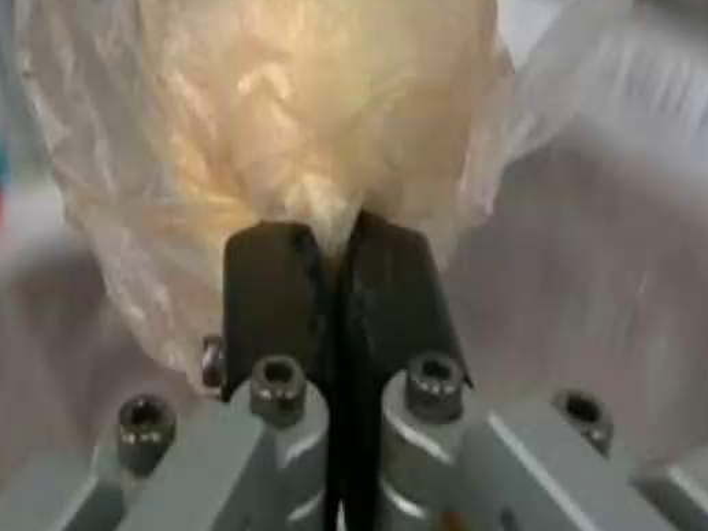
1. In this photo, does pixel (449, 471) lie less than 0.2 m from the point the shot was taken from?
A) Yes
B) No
A
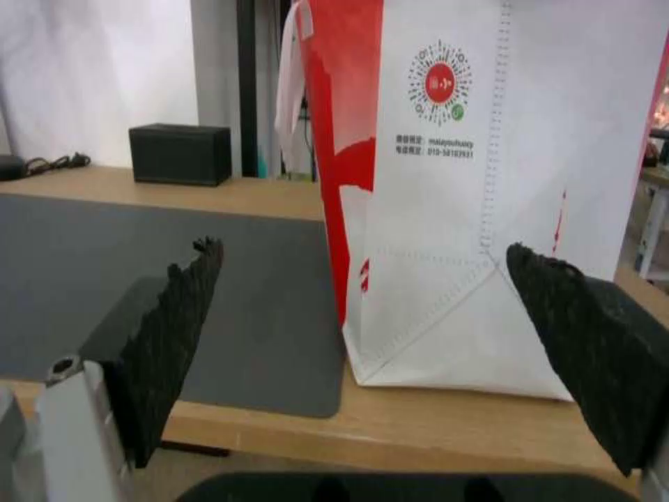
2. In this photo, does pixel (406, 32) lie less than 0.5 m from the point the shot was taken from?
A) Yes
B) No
A
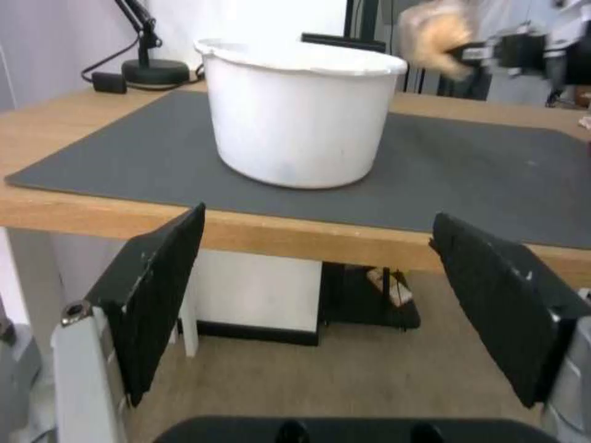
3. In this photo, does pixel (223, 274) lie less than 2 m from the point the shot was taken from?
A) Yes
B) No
A
